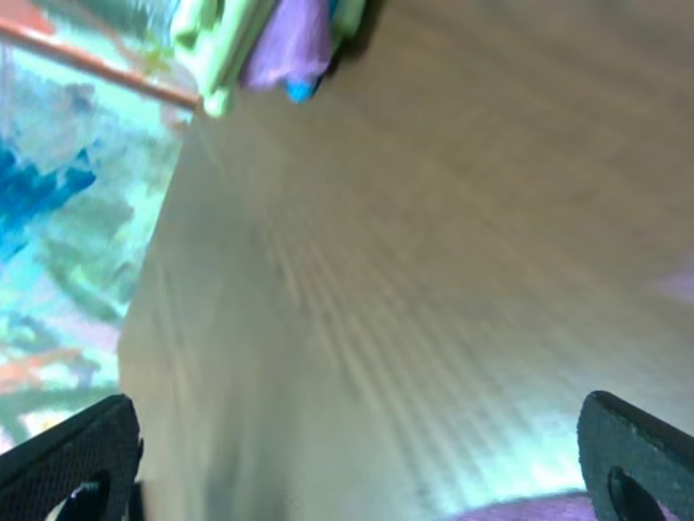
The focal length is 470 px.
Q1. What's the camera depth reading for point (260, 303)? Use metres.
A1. 0.402 m

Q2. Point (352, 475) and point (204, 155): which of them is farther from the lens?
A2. Point (204, 155)

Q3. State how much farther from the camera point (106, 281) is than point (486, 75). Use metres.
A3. 0.849 m

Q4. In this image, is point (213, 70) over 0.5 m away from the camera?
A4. No

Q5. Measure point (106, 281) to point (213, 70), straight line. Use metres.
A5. 0.887 m

